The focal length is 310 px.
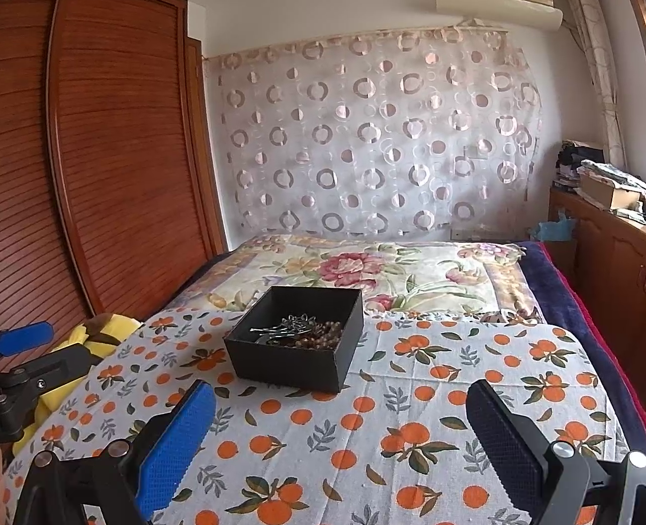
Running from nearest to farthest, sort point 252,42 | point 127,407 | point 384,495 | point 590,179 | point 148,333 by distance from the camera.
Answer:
point 384,495
point 127,407
point 148,333
point 590,179
point 252,42

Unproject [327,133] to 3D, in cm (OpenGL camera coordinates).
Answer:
(1.9, 90.0, -202.9)

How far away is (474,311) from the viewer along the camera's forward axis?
85.0 centimetres

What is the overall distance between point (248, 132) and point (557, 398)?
7.761 feet

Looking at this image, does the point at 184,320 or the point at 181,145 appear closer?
the point at 184,320

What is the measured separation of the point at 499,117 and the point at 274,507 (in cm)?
222.5

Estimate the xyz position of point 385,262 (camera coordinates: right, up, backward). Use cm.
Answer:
(25.6, 0.1, -125.1)

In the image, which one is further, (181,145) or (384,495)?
(181,145)

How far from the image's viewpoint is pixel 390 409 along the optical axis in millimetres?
267

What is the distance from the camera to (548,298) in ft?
2.811

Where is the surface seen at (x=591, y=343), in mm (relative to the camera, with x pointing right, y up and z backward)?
(760, -204, -608)

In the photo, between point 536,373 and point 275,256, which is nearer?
point 536,373

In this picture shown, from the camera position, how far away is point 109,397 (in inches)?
12.19

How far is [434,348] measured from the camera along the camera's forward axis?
1.121ft

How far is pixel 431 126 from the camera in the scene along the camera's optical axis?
1.832 m

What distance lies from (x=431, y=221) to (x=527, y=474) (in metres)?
2.172

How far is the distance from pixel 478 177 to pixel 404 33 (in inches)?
44.08

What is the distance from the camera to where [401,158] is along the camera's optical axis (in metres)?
1.971

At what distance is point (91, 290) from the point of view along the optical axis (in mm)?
792

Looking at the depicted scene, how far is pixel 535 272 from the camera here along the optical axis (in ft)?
3.369

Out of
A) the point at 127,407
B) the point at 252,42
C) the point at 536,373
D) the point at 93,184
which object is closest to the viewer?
the point at 536,373

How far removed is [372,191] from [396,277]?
3.695ft

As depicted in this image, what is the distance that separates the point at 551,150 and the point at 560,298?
4.709 feet
